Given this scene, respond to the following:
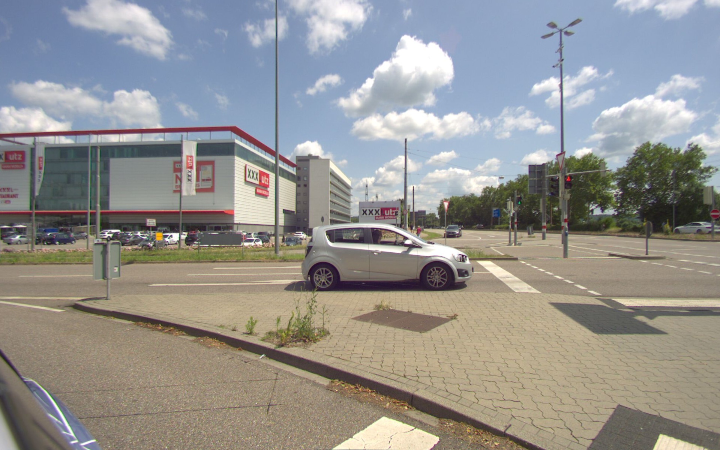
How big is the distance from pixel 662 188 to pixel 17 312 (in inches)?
2943

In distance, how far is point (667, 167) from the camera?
187ft

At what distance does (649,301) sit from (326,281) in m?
6.14

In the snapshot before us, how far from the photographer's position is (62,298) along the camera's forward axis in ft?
28.3

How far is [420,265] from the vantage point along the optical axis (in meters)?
8.10

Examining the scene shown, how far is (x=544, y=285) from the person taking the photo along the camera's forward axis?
871cm

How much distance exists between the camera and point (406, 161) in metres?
45.9

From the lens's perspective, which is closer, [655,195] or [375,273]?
[375,273]

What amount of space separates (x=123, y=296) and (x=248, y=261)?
6.64m

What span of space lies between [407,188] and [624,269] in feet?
115

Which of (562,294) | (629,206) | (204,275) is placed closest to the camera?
(562,294)

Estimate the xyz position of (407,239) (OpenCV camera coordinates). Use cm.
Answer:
(117, 34, 824)

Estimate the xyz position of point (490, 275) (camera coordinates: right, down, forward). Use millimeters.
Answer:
(3810, 1403, 10501)

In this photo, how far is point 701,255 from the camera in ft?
50.1

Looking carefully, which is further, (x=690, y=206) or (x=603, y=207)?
(x=603, y=207)

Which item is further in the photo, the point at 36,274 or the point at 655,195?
the point at 655,195

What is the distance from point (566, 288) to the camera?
26.8ft

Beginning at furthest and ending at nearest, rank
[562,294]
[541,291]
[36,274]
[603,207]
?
[603,207]
[36,274]
[541,291]
[562,294]

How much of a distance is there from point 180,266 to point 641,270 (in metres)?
15.9

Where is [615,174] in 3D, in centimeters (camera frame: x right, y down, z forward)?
(4387, -794, 6279)

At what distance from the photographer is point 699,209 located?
176 feet

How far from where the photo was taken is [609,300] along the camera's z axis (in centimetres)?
679

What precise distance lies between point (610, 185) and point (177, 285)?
3533 inches
